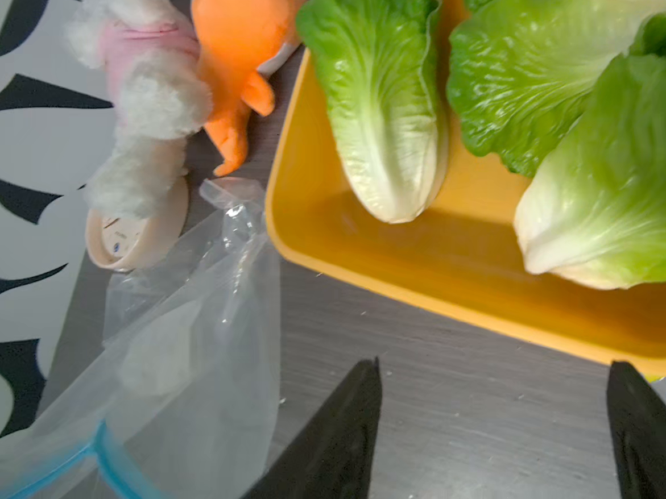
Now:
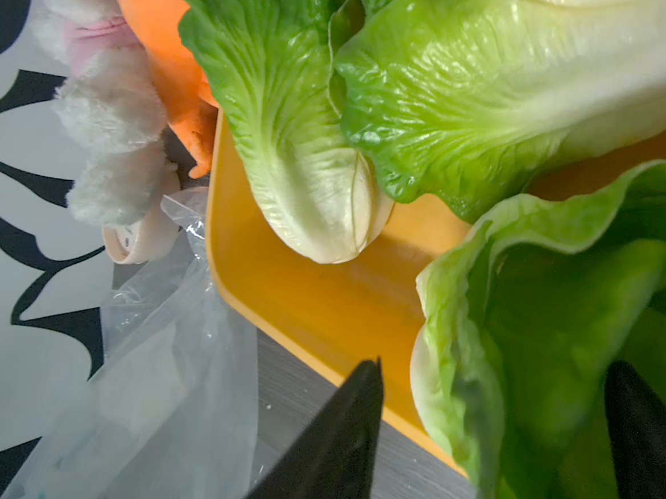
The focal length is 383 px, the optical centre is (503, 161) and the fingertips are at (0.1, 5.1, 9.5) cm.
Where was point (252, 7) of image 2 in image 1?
[370, 0]
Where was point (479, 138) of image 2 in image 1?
[557, 91]
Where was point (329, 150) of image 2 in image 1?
[413, 116]
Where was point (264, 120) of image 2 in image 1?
[372, 83]
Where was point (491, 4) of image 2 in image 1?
out of view
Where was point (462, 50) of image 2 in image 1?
[553, 28]
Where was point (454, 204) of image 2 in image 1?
[516, 160]
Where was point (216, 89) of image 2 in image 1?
[327, 62]
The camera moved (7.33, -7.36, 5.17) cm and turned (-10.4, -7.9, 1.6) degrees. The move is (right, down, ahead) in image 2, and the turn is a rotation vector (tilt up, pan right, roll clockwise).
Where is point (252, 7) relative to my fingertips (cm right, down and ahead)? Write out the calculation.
In image 1: (370, 0)
Lens distortion: small
Without the rotation = (370, 0) rotated by (10.4, 7.9, -1.6) degrees = (411, -77)
Shift in x = 411 - 252 = 159 px
Pixels from centre = 411 - 503 = -92 px
Depth = (focal length · move right - pixels from centre · move ahead) / shift = (383 · 7.33 - (-92) · 5.17) / 159 = (2807.39 - (-475.64)) / 159 = 3283.03 / 159 = 20.6 cm
Right of the camera ≈ -13.4 cm
Down from the camera ≈ -7.8 cm
From the fingertips = (right, down, depth) - fingertips = (-13.4, -7.8, 20.6) - (0.1, 5.1, 9.5) = (-13.5, -12.9, 11.1) cm
If I closed now, would that point be between the fingertips? no
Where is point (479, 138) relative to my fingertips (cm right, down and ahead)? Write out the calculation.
In image 1: (557, 91)
Lens distortion: small
Without the rotation = (557, 91) rotated by (10.4, 7.9, -1.6) degrees = (614, 10)
Shift in x = 614 - 479 = 135 px
Pixels from centre = 614 - 503 = 111 px
Depth = (focal length · move right - pixels from centre · move ahead) / shift = (383 · 7.33 - 111 · 5.17) / 135 = (2807.39 - 573.87) / 135 = 2233.52 / 135 = 16.5 cm
Right of the camera = (x - centre x) · depth / focal length = (479 - 503) · 16.5 / 383 = -1.0 cm
Down from the camera = (y - centre y) · depth / focal length = (138 - 161) · 16.5 / 383 = -1.0 cm
From the fingertips = (right, down, depth) - fingertips = (-1.0, -1.0, 16.5) - (0.1, 5.1, 9.5) = (-1.1, -6.1, 7.0) cm
If I closed now, would that point be between the fingertips? no
